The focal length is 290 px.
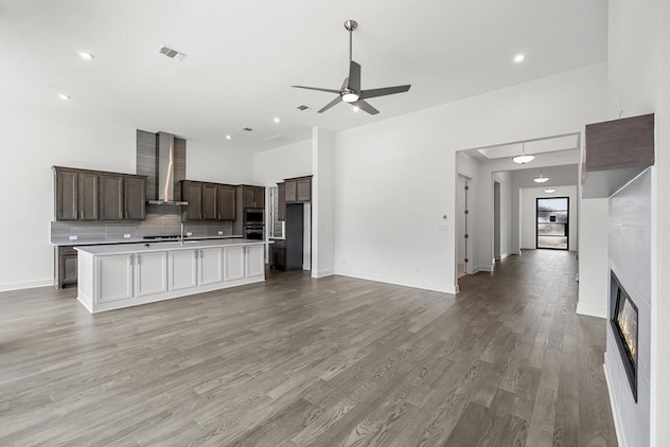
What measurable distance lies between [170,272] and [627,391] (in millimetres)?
5303

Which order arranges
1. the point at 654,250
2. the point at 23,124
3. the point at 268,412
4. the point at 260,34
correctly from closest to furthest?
the point at 654,250 → the point at 268,412 → the point at 260,34 → the point at 23,124

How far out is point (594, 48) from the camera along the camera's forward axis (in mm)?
3387

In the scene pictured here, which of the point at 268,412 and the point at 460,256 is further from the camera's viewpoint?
the point at 460,256

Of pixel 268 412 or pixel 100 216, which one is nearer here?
pixel 268 412

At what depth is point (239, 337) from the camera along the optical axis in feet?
10.4

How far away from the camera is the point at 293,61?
12.3 ft

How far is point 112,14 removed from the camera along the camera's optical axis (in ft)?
9.47

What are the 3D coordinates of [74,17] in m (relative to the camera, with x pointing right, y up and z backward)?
(-2.63, 2.08, -2.94)

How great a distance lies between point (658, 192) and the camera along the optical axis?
1.00 metres

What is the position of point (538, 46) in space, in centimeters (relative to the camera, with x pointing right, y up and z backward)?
(238, 208, -337)

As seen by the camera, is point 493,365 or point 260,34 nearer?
point 493,365

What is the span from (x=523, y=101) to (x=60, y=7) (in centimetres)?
569

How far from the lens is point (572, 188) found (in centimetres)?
1183

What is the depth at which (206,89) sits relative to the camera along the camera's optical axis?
15.1ft

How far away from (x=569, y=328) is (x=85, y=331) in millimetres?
5650

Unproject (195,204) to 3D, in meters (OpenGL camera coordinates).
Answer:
(-3.59, 0.48, -7.49)

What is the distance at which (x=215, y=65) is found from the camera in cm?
384

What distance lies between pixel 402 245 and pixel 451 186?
57.1 inches

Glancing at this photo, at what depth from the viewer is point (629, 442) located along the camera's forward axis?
1.42 m

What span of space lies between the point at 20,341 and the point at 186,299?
6.13 ft

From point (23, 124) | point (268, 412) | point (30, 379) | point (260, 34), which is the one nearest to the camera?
point (268, 412)

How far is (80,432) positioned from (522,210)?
49.2 ft
